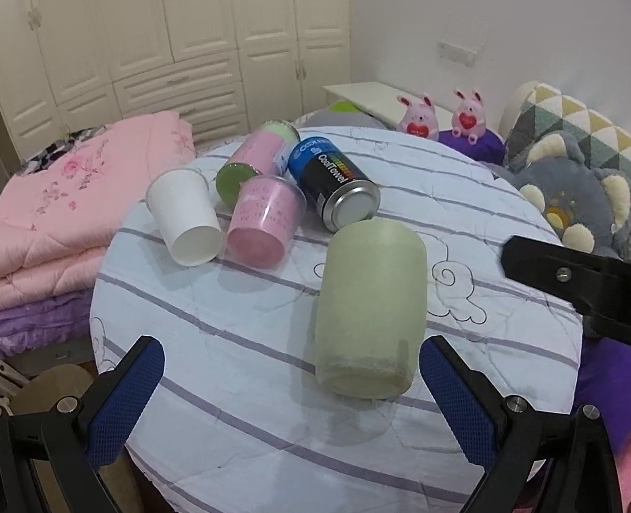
The actual distance between the spot at x=441, y=29 and the bench at x=246, y=445 is close to 1647 millimeters.
As far as I can tell, the spot at x=164, y=445 is 163 millimeters from the camera.
From the viewpoint of this photo, the bench at x=246, y=445 is 168 millimeters away.
The distance between the lens and the spot at x=535, y=320 is 226 millimeters.
Between the spot at x=410, y=436 and the spot at x=321, y=59, the one that comes first in depth is the spot at x=410, y=436.
The spot at x=190, y=152 sits 1052 millimeters from the camera.
The camera's distance to the spot at x=441, y=29 comes out to 1090 millimeters.
The camera's distance to the spot at x=270, y=467 comes out to 158 millimeters.
